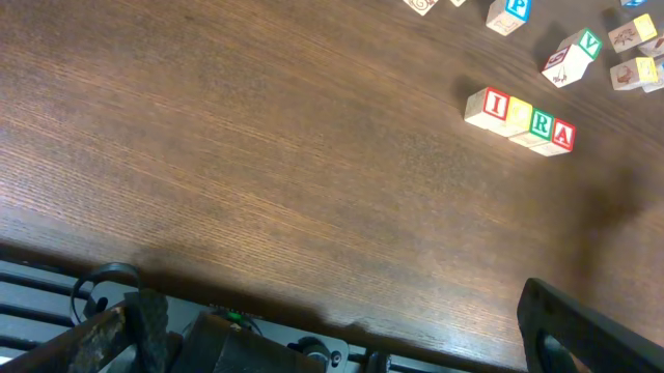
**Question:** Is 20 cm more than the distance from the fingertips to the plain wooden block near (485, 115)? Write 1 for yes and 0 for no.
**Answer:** 0

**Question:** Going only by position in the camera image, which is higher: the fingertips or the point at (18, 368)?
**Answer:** the fingertips

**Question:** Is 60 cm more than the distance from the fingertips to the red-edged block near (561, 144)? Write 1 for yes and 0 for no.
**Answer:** 1

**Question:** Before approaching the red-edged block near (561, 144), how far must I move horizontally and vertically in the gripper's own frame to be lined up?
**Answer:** right: 25.2 cm, then down: 4.7 cm

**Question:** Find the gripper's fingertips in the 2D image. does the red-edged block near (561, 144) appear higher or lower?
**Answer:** higher

